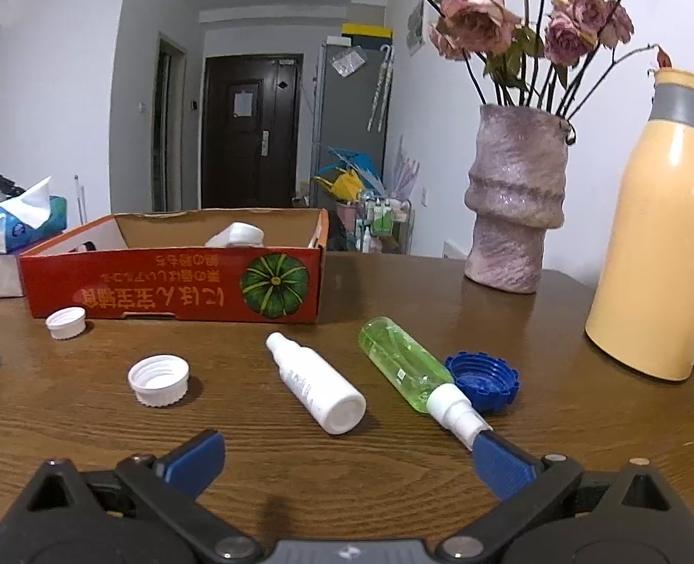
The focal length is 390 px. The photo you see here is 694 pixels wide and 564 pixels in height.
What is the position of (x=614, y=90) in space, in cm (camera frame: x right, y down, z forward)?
(50.9, -40.1, 55.7)

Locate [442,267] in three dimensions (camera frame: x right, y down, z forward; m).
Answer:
(0.139, -0.023, 0.559)

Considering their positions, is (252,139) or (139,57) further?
(252,139)

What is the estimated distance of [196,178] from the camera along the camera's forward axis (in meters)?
4.389

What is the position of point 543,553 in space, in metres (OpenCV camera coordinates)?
(0.031, 0.041, 0.044)

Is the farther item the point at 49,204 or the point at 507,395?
the point at 49,204

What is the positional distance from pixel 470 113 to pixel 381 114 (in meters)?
1.725

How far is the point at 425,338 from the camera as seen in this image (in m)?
0.336

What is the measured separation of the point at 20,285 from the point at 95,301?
195 mm

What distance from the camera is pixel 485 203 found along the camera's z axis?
464 mm

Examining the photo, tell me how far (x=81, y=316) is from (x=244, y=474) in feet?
0.800

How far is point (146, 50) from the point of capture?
8.341 ft

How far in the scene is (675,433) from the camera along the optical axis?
0.207 m

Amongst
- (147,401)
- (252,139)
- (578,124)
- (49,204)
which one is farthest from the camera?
(252,139)

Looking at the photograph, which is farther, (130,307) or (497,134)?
(497,134)

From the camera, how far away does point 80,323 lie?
302mm

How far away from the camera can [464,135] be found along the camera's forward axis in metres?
1.341

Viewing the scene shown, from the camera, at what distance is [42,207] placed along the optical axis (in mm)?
415

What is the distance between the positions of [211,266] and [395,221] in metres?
1.734

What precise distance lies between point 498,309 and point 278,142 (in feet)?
14.781

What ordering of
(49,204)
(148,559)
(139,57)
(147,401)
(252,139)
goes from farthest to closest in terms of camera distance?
(252,139), (139,57), (49,204), (147,401), (148,559)

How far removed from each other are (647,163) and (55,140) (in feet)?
10.508

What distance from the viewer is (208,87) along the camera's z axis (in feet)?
13.485
